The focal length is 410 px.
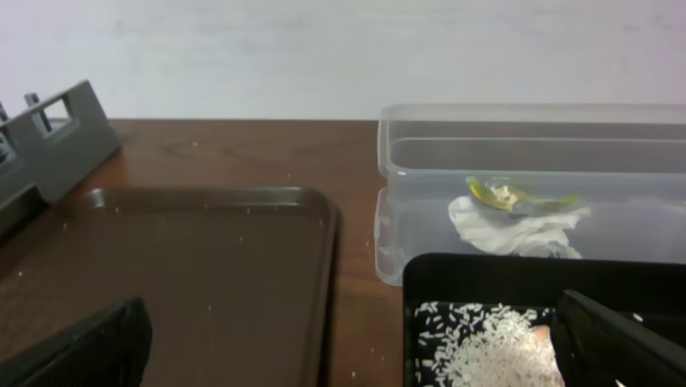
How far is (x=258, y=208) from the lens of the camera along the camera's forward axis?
1.392 ft

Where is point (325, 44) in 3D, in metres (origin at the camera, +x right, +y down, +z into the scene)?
(-0.025, -0.205, 0.556)

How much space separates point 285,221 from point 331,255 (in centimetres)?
7.1

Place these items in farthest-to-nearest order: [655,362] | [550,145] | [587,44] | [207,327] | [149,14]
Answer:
1. [149,14]
2. [587,44]
3. [550,145]
4. [207,327]
5. [655,362]

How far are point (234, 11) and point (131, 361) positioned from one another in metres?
0.548

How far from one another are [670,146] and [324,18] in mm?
412

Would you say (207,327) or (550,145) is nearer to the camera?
(207,327)

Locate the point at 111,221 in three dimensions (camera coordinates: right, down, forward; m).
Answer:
(-0.236, 0.028, 0.415)

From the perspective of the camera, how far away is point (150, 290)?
1.091 ft

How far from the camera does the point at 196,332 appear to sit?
0.297m

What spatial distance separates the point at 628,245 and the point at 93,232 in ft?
1.605

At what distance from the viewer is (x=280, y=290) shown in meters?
0.329

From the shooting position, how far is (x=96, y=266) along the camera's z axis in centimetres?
35.9

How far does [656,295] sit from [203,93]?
0.590m

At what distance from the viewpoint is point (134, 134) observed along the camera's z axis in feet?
1.986

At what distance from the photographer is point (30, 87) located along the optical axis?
648mm

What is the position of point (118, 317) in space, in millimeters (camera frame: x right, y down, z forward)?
(-46, 25, 84)

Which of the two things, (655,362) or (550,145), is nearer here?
(655,362)

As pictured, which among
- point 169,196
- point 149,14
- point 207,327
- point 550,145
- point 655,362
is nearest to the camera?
point 655,362

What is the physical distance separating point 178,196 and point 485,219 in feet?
1.015

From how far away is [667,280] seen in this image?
27.7 cm

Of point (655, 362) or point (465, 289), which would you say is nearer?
point (655, 362)

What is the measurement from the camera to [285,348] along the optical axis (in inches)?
11.16
